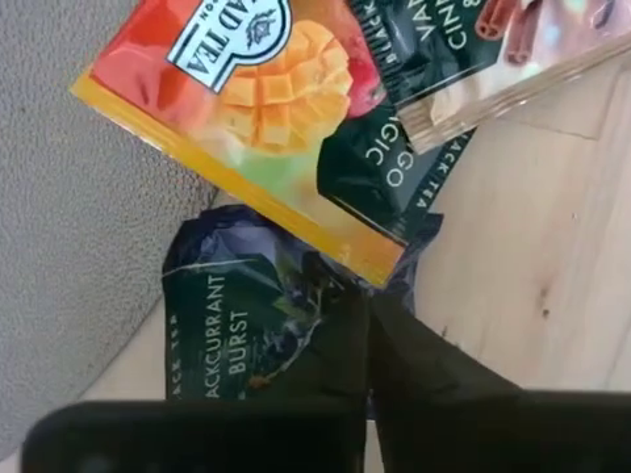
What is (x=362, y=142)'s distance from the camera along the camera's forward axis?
9.1 centimetres

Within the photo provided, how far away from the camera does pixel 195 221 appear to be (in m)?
0.098

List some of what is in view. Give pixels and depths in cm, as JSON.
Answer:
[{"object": "dark green packet", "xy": [388, 163], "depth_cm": 9.3}, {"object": "orange mango packet", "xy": [245, 112], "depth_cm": 8.6}, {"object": "dark blackcurrant packet", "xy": [245, 335], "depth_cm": 10.1}]

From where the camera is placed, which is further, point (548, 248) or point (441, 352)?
point (548, 248)

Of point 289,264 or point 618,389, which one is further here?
point 618,389

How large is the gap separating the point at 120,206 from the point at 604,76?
11.8cm

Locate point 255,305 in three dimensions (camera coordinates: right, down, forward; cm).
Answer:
(-1.4, 1.6, 10.0)

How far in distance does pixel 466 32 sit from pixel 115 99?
0.235 feet

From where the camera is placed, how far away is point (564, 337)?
11.5cm

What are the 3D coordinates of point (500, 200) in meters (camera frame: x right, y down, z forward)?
(0.046, -0.009, 0.105)

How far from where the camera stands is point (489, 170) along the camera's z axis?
0.103 meters

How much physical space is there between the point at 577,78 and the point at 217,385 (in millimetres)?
112

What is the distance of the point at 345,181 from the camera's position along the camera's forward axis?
0.304 ft

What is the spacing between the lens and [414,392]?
0.066 m

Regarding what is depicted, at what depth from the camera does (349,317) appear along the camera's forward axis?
0.088m

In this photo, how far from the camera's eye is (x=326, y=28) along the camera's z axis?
0.282 feet

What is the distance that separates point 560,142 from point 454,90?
35 mm
